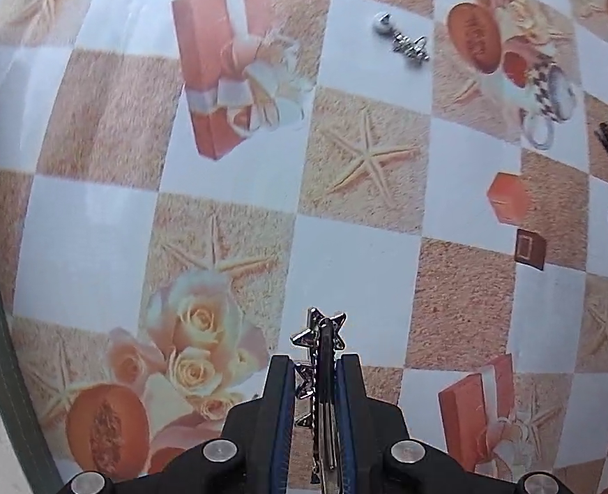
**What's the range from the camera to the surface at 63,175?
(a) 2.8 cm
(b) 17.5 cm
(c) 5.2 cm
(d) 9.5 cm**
b

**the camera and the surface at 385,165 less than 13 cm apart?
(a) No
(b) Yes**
a

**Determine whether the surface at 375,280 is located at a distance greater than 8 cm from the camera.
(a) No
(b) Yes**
b

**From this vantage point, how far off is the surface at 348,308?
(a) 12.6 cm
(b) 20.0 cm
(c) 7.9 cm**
b

